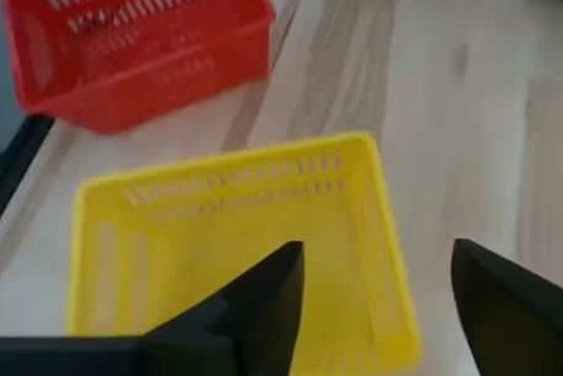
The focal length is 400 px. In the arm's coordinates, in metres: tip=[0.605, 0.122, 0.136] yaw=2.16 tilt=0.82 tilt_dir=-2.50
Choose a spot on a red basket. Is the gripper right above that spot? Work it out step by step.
Red basket: at (138, 39)
Going straight down, the gripper lands at: (366, 323)
Gap right in the image ≈ -0.166 m
Gap up in the image ≈ 0.203 m
Image right, in the arm's axes = (cos(yaw), sin(yaw)) = (cos(2.16), sin(2.16)) = (-0.556, 0.831)
Image up, in the arm's axes = (-sin(yaw), cos(yaw)) = (-0.831, -0.556)
Move = gap right × image right + gap up × image up = -0.166 × (-0.556, 0.831) + 0.203 × (-0.831, -0.556) = (-0.076, -0.251) m
New position = tip + move = (0.605, 0.122) + (-0.076, -0.251) = (0.529, -0.129) m
Distance to move = √((-0.076)² + (-0.251)²) = 0.262 m
Lined up (within 0.02 m)? 0.262 ≥ 0.02, so no
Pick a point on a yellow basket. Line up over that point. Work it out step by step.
Yellow basket: at (237, 250)
Going straight down, the gripper lands at: (366, 323)
Gap right in the image ≈ -0.075 m
Gap up in the image ≈ 0.041 m
Image right, in the arm's axes = (cos(yaw), sin(yaw)) = (cos(2.16), sin(2.16)) = (-0.556, 0.831)
Image up, in the arm's axes = (-sin(yaw), cos(yaw)) = (-0.831, -0.556)
Move = gap right × image right + gap up × image up = -0.075 × (-0.556, 0.831) + 0.041 × (-0.831, -0.556) = (0.008, -0.085) m
New position = tip + move = (0.605, 0.122) + (0.008, -0.085) = (0.613, 0.037) m
Distance to move = √(0.008² + (-0.085)²) = 0.085 m
Lined up to begin with (within 0.02 m)? 0.085 ≥ 0.02, so no
